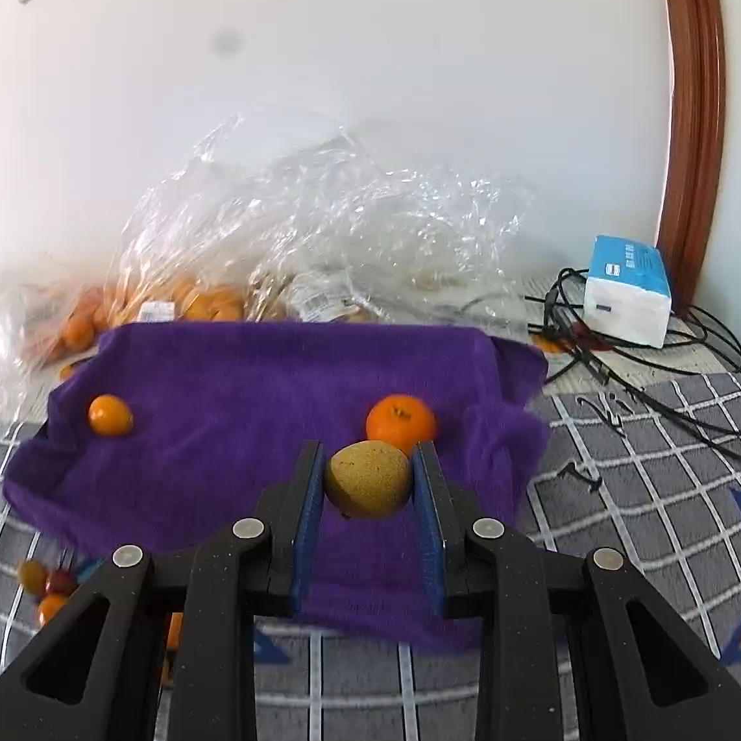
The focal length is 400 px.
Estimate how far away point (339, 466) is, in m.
0.105
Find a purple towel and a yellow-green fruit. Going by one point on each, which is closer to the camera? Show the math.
Purple towel: at (224, 402), depth ~ 29.3 cm
Yellow-green fruit: at (368, 475), depth ~ 10.2 cm
Compare the depths: 10.2 < 29.3
Closer to the camera: yellow-green fruit
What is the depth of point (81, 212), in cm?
39.3
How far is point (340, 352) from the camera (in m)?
0.310
